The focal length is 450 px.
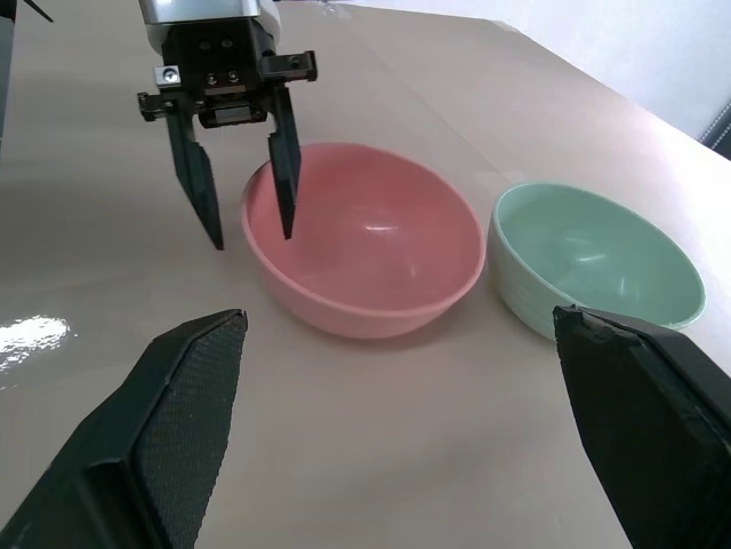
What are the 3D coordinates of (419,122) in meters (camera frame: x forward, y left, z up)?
(0.474, -0.063, 0.159)

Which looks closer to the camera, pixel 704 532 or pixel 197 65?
pixel 704 532

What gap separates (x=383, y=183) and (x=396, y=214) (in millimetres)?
23

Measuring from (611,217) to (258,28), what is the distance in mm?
268

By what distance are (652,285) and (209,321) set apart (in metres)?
0.312

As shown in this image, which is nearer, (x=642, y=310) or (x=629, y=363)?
(x=629, y=363)

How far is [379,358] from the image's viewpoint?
244mm

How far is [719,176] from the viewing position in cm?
58.3

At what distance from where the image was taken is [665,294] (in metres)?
0.290

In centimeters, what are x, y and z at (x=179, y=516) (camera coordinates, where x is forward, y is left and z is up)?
(6.6, 2.7, -3.6)

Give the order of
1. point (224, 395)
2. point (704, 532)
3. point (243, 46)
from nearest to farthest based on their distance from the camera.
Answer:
point (704, 532), point (224, 395), point (243, 46)

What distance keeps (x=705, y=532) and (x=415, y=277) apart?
23.0 centimetres

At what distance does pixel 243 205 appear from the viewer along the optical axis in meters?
0.234

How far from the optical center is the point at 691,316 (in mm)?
252

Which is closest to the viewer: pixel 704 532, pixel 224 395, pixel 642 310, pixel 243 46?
pixel 704 532

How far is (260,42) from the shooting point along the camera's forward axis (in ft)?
0.736

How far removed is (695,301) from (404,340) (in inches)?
6.89

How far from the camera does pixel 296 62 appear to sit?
225 mm

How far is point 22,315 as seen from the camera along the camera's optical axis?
220mm

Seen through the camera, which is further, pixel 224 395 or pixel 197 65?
pixel 197 65

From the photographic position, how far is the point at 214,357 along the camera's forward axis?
8.2 cm

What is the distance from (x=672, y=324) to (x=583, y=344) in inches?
9.03

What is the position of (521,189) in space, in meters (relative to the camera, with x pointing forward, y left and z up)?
(0.302, -0.109, 0.057)
